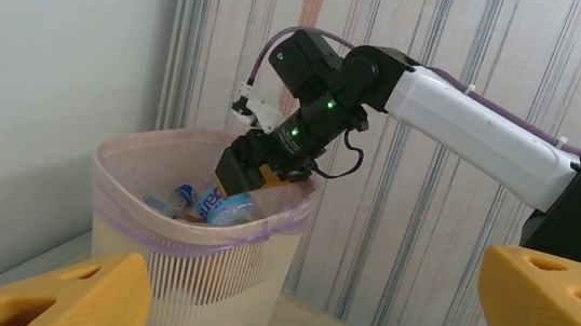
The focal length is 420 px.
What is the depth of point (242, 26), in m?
0.831
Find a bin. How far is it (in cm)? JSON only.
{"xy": [216, 276], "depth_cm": 44.5}
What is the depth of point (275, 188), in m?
0.581
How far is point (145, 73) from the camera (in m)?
0.899
